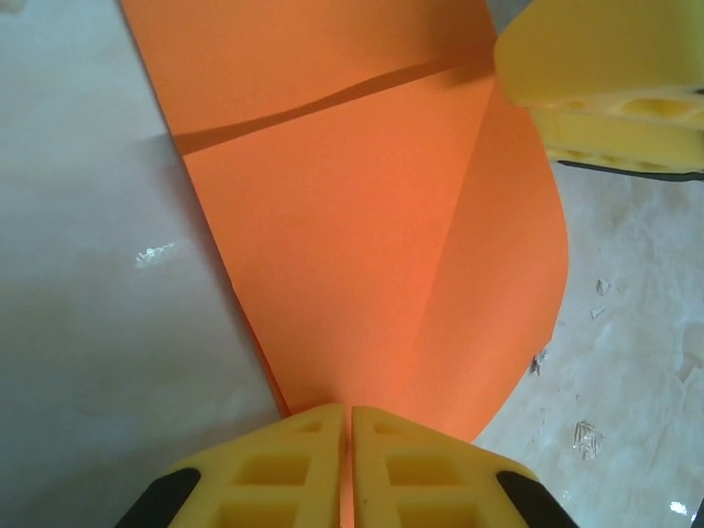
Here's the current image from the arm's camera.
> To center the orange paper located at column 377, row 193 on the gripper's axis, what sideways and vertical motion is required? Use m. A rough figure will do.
right by 0.01; up by 0.04
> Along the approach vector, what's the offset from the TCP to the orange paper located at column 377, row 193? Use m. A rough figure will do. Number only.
0.03
